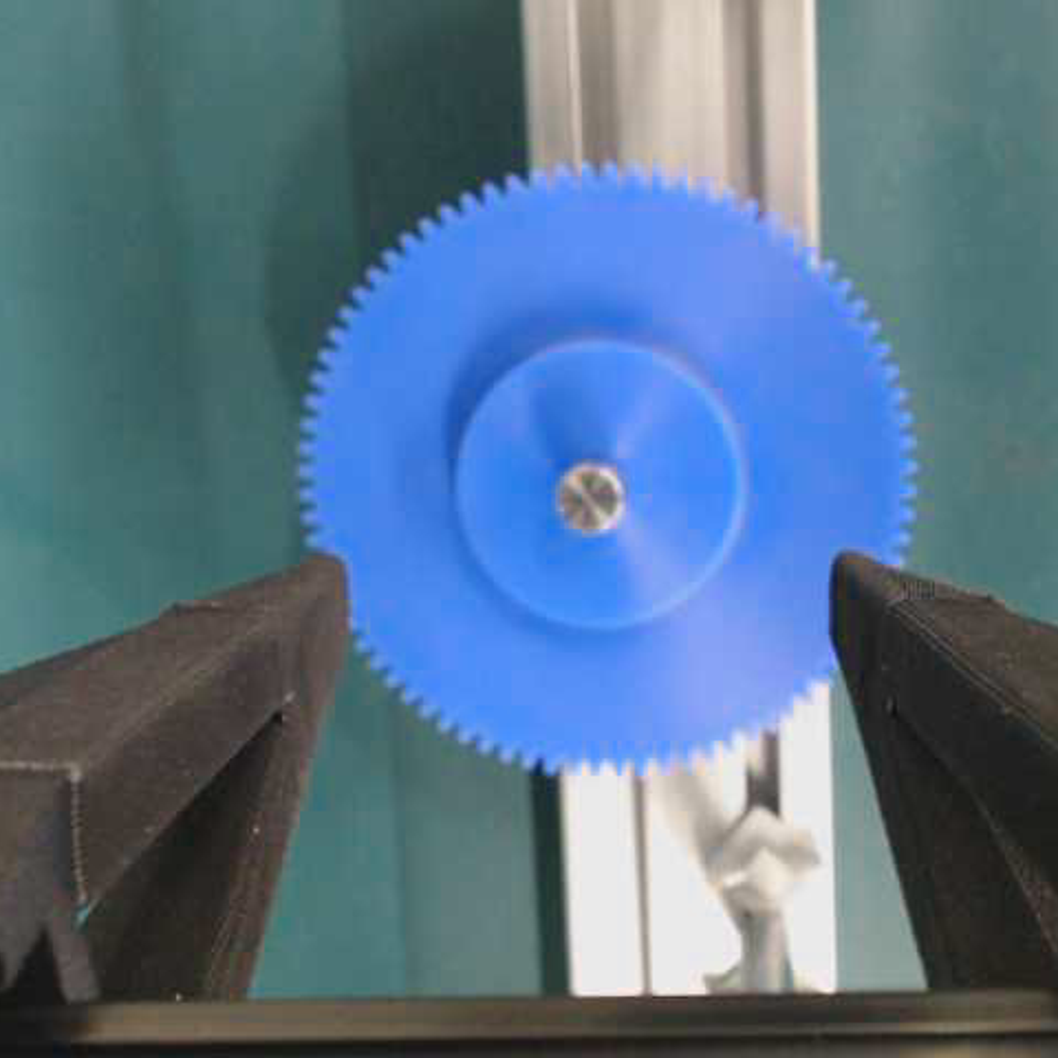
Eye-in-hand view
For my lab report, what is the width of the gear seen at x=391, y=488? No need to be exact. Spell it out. One hundred twenty millimetres.
